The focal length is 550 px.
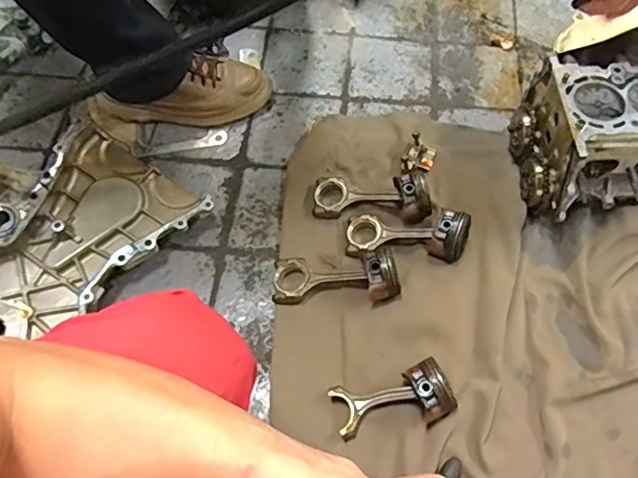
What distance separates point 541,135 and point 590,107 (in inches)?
3.52

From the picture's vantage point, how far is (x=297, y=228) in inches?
32.07

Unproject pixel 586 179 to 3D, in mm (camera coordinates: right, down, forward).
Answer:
(369, -82, 723)

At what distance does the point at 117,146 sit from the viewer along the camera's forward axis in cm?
85.8

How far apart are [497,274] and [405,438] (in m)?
0.26

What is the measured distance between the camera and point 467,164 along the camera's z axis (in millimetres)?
830

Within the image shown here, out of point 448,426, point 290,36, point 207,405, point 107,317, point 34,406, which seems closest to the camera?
point 34,406

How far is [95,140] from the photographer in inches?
33.40

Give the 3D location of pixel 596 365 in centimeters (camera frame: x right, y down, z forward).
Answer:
(36.9, 16.9, 70.0)

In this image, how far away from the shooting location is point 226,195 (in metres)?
0.85

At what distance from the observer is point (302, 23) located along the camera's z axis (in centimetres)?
98.9

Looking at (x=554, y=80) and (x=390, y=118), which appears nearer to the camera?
(x=554, y=80)

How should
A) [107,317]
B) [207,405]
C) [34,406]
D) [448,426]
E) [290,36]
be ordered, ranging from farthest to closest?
[290,36]
[448,426]
[107,317]
[207,405]
[34,406]

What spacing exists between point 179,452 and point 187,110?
0.65 m

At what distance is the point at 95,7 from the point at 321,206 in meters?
0.38

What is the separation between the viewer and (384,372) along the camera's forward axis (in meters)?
0.71

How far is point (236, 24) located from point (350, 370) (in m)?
0.65

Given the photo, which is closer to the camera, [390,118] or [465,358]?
[465,358]

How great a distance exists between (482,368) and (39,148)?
72.8cm

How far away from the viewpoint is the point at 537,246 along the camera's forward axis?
30.35 inches

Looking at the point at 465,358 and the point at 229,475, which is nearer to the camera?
the point at 229,475

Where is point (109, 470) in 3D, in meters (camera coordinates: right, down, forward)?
(-0.117, 0.130, 0.326)

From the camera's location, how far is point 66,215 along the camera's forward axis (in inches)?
31.45
